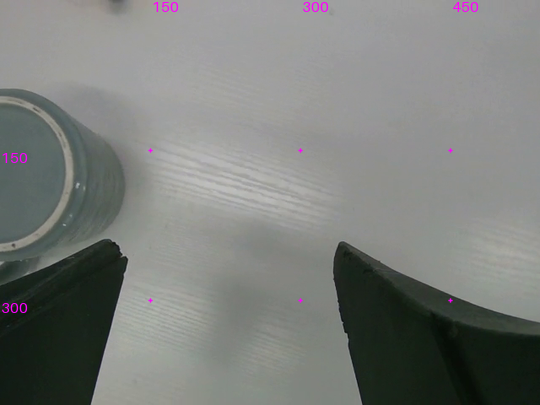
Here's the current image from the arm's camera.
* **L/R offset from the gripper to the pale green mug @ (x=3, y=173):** 13.1 cm left
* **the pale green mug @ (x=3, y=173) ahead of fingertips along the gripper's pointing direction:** 6.4 cm
